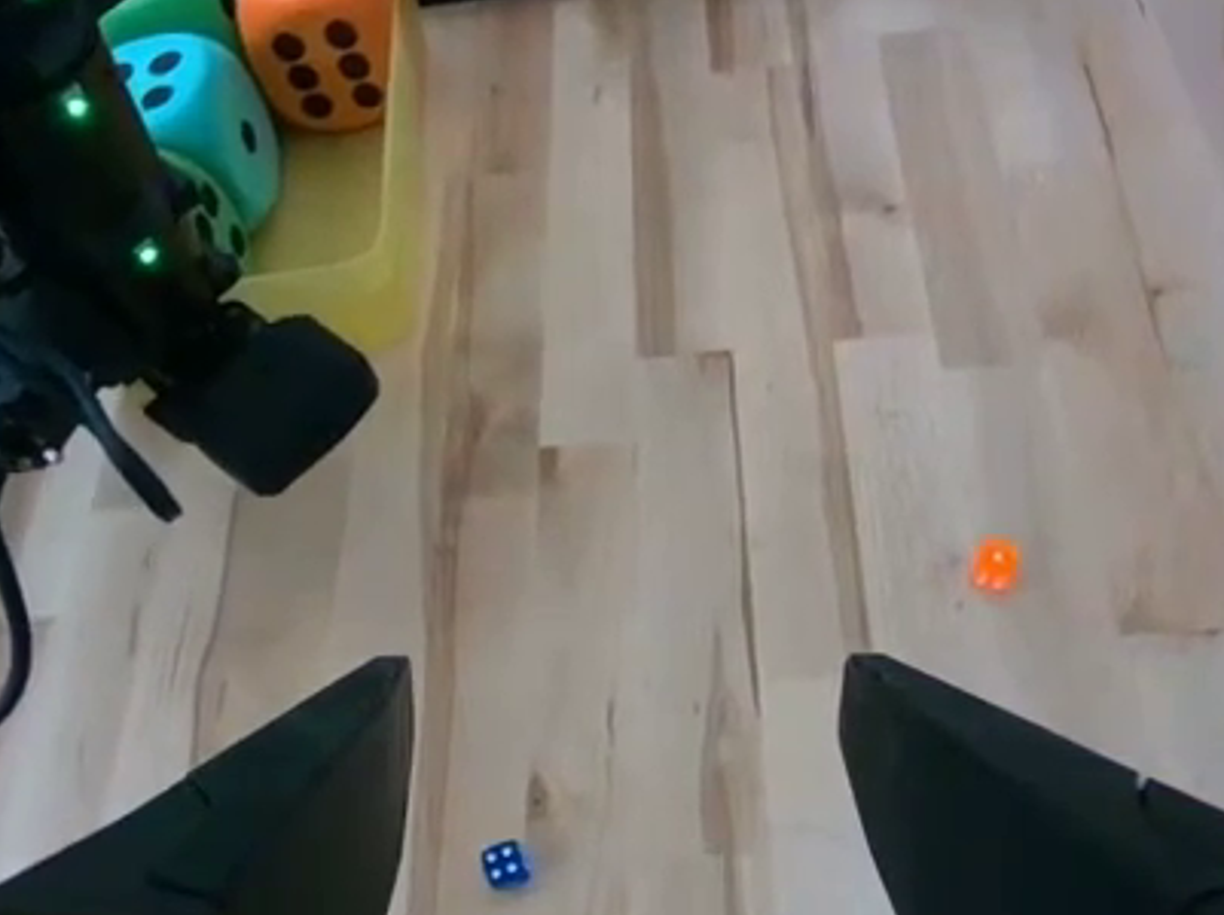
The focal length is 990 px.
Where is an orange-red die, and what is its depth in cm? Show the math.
Position in the image: (328, 22)
Edge pixels: (245, 45), (389, 45)
Size in the image = 389 − 245 = 144 px
Physical size ≈ 7.5 cm
Depth = focal length × physical size / size in the image = 990 × 7.5 / 144 = 51.6 cm
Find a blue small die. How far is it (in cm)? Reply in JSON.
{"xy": [505, 861], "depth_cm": 35.1}
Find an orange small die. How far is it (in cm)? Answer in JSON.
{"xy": [999, 559], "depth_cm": 37.0}
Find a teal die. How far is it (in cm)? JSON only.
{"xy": [206, 114], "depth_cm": 47.8}
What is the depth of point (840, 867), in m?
0.339
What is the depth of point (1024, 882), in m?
0.074
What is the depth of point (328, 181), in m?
0.546
